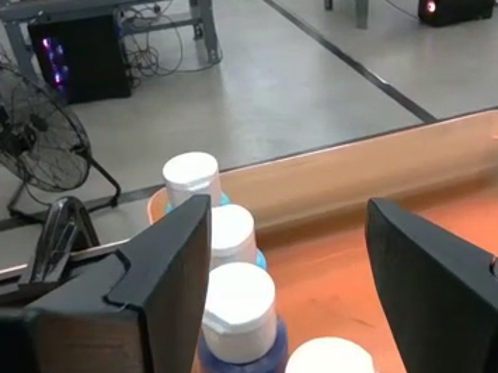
Prompt: If the gripper were directly over the white cap at [330, 369] but should be over the blue bottle at [240, 335], which way should it shift to correct the error, right or left?
a: left b: right
Response: a: left

Prompt: Suppose the image were accidentally flipped horizontally. Would the white cap at [330, 369] then show up to the right or left of the blue bottle at [240, 335]?
a: left b: right
Response: a: left

